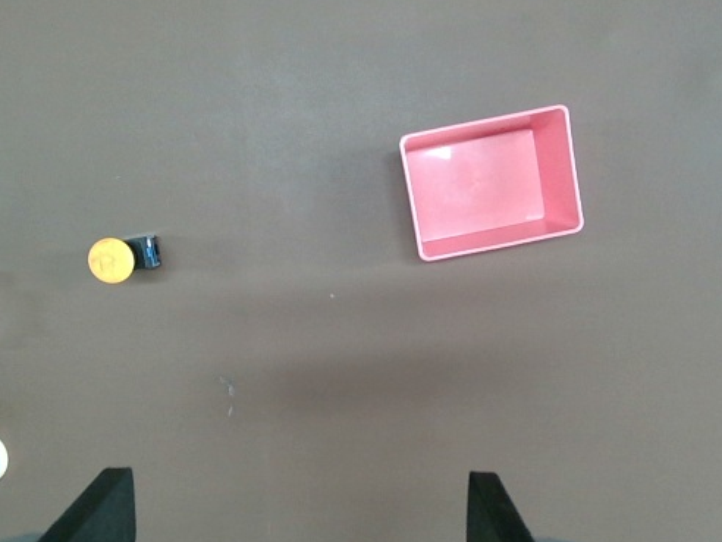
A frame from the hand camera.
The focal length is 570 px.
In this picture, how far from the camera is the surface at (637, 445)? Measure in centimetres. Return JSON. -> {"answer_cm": 59.5}
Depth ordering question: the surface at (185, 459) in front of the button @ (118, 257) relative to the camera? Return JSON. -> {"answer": false}
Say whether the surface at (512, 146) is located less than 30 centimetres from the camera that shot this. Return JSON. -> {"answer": false}
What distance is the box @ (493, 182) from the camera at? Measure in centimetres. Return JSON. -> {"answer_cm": 55.1}
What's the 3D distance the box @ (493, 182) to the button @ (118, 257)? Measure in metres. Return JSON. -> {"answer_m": 0.350}
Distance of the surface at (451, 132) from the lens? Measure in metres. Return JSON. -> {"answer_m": 0.494}
